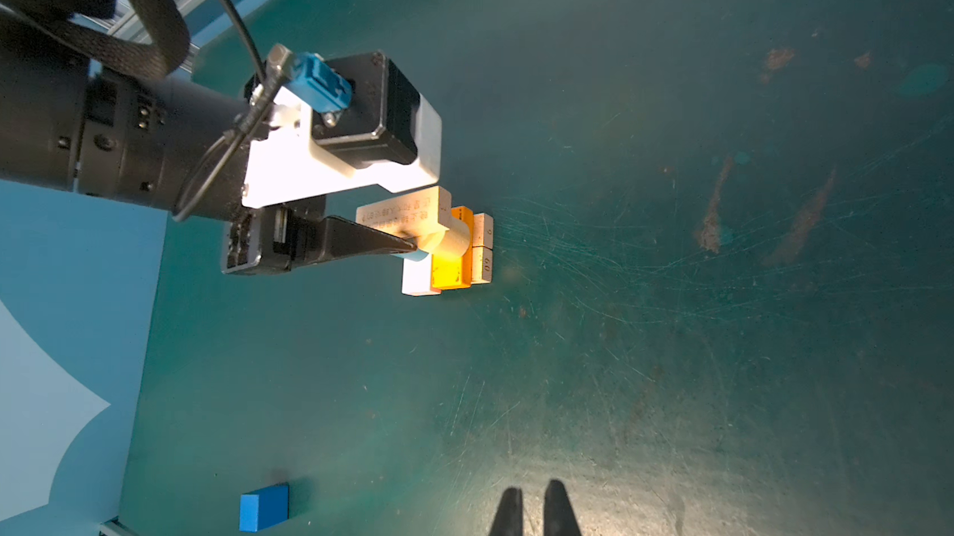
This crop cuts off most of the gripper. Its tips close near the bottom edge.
the blue cube at column 264, row 505 L-R distance from jaws	24.2 cm to the left.
